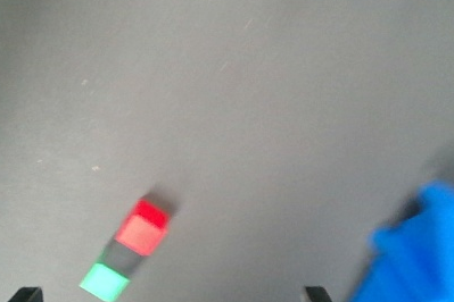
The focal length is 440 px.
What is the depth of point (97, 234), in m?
0.468
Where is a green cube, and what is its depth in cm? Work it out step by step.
Location: (102, 282)
Opposite edges: (97, 295), (112, 270)
Apparent size = √((112 − 97)² + (295 − 270)²) = 29 px
Real size ≈ 3.2 cm
Distance = focal length × real size ÷ apparent size = 440 × 3.2 ÷ 29 = 48.6 cm
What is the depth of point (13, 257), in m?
0.479
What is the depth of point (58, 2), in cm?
40.0
